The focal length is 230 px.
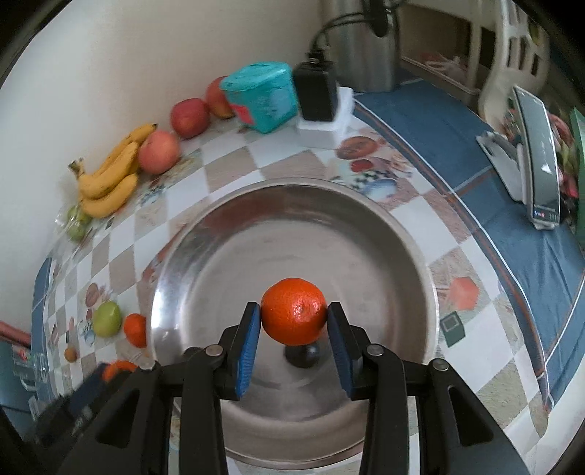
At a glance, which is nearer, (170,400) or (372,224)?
(170,400)

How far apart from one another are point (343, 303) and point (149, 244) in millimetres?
244

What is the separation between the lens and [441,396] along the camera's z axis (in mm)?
50

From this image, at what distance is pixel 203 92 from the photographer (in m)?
0.333

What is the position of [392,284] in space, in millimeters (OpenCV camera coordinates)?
(79, 26, 162)

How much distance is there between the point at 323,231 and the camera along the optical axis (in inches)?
7.79

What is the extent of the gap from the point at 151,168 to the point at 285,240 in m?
0.258

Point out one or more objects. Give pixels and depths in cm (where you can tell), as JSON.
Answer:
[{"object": "steel bowl", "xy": [256, 256], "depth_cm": 20.6}, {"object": "black adapter", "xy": [316, 97], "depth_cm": 19.2}, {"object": "stand", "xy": [504, 166]}, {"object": "steel kettle", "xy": [366, 44]}, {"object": "teal box", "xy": [261, 97], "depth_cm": 22.9}]

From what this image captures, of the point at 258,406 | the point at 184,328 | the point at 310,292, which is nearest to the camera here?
the point at 310,292

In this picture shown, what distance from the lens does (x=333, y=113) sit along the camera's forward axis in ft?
0.691

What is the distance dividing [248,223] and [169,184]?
0.177 metres

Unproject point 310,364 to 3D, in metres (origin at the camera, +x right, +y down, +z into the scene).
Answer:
(0.014, 0.081, 0.146)

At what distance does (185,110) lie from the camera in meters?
0.291

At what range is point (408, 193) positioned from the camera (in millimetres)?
196

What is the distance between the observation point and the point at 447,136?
21.4cm

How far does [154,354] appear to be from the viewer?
158 millimetres

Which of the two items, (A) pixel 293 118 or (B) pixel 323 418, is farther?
(A) pixel 293 118

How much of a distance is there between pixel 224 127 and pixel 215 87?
7.8 cm
